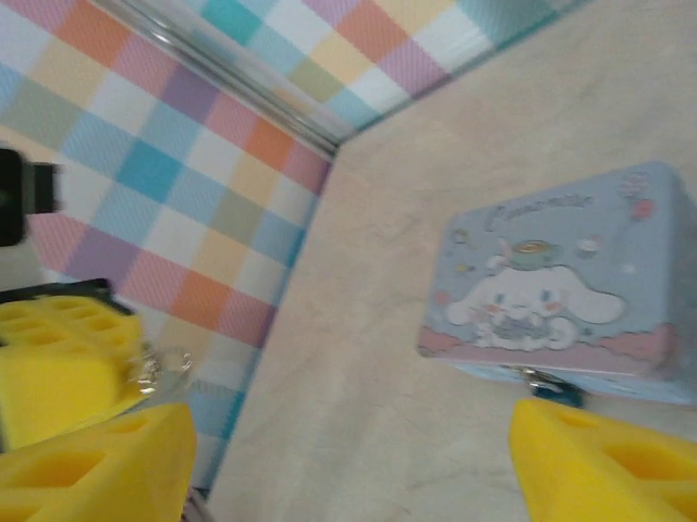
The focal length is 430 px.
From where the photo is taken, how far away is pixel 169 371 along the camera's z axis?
29.28 inches

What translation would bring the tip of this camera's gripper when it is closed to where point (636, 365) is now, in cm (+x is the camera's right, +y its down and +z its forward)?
(14.6, 1.7, 12.0)

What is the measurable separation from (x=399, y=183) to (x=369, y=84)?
9.25 inches

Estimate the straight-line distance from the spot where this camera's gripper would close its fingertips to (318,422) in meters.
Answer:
0.47

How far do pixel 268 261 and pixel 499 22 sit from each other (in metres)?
0.57

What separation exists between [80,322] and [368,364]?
1.269 feet

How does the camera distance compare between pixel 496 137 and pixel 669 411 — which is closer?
pixel 669 411

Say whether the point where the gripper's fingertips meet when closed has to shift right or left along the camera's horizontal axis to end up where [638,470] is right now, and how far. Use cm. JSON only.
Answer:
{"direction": "right", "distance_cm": 4.9}

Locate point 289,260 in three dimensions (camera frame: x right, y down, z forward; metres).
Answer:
(-0.113, -0.004, 0.892)

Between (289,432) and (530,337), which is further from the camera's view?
(289,432)

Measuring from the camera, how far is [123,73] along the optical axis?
0.75m

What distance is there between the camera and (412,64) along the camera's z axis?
0.68 metres

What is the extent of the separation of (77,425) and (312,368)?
0.48 metres

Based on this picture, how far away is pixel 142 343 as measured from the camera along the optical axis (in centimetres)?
15.4

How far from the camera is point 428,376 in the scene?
16.68 inches

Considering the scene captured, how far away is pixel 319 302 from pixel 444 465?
34.8cm

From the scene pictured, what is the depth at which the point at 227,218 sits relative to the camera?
827mm

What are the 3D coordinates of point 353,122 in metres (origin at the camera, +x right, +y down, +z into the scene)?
(0.020, -0.285, 0.869)

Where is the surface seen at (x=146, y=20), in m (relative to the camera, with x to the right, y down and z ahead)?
(-0.352, -0.433, 0.757)

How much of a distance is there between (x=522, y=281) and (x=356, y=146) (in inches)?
23.16

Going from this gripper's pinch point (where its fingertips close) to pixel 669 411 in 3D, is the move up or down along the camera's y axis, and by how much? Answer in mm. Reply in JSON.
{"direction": "down", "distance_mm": 55}

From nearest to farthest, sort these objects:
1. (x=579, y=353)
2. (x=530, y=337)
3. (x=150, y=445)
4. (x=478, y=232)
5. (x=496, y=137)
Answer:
1. (x=150, y=445)
2. (x=579, y=353)
3. (x=530, y=337)
4. (x=478, y=232)
5. (x=496, y=137)

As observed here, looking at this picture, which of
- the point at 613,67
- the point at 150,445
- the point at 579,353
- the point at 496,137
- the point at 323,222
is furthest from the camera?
the point at 323,222

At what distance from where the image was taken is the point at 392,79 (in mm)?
724

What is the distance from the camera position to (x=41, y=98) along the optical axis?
676 mm

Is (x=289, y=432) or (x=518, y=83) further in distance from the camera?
(x=289, y=432)

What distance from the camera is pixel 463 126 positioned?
0.56 meters
